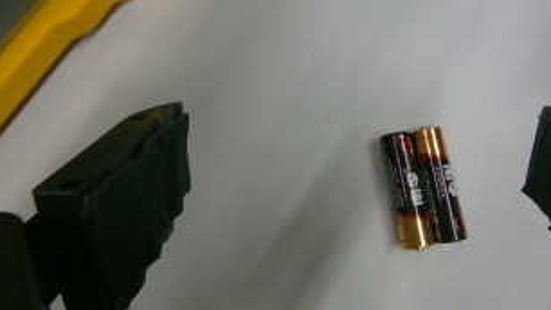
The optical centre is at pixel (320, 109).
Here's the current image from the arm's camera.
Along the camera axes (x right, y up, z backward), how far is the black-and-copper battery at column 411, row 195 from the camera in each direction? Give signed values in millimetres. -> (38, -36, -161)
